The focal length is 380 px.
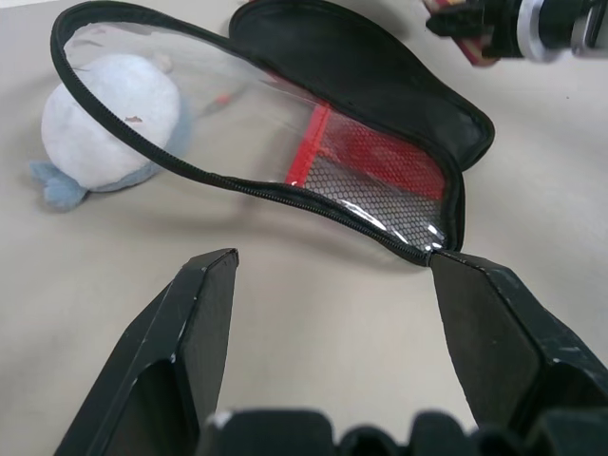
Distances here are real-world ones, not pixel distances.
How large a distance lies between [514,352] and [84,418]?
0.070 metres

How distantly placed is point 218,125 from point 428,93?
0.193m

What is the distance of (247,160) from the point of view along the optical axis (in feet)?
0.834

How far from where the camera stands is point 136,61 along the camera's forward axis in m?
0.202

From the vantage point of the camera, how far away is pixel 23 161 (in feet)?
0.727

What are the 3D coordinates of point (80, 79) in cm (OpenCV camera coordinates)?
(-10.1, -6.8, 16.7)

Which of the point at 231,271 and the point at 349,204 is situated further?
the point at 349,204

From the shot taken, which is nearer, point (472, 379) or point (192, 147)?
point (472, 379)

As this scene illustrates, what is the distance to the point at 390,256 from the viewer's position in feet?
0.750

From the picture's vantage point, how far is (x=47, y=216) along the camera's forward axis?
0.204 meters

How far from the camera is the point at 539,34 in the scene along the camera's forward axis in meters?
0.253

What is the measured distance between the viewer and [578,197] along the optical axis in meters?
0.294

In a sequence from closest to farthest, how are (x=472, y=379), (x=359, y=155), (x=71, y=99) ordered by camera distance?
1. (x=472, y=379)
2. (x=71, y=99)
3. (x=359, y=155)

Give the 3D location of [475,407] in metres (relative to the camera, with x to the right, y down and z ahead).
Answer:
(0.036, 0.037, 0.077)

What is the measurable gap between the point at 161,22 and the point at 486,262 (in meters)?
0.263

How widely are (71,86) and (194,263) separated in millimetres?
137

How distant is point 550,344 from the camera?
61 millimetres

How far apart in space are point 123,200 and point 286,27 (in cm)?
24.3

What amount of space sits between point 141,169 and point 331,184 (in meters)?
0.107

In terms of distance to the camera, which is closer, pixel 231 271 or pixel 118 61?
pixel 231 271

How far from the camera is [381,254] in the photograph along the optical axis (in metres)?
0.228

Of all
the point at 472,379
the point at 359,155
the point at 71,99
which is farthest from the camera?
the point at 359,155

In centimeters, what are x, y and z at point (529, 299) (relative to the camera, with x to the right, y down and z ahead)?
(4.2, 1.3, 6.9)
